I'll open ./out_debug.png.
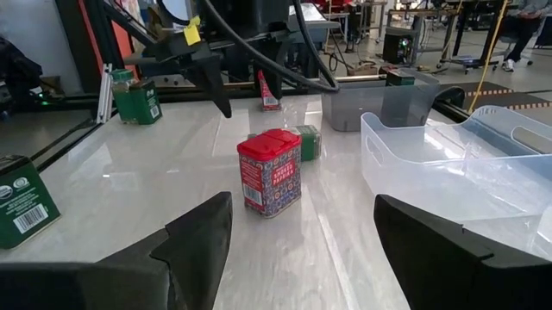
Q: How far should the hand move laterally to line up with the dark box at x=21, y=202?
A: Probably 27.6 cm to the left.
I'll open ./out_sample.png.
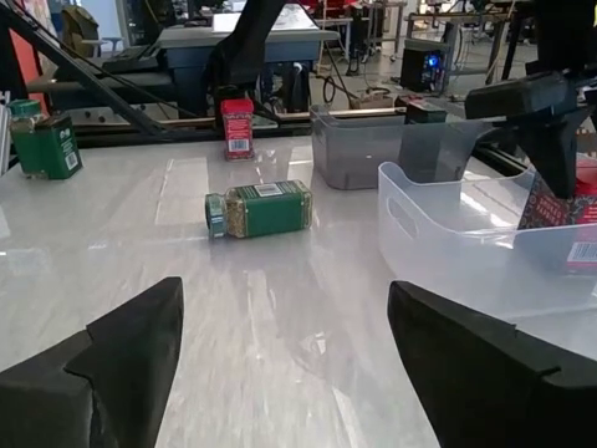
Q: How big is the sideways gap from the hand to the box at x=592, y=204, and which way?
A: Roughly 25.2 cm to the right for the box at x=592, y=204.
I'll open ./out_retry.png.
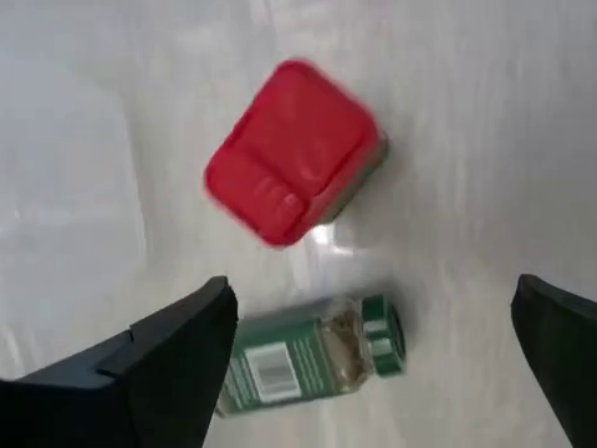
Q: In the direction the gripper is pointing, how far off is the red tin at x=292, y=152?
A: It's 5.7 cm.
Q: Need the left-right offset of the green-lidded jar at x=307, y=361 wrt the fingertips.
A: Probably 2.5 cm to the left.
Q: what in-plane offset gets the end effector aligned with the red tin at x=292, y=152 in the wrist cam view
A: 2.7 cm to the left and 3.0 cm up, roughly.
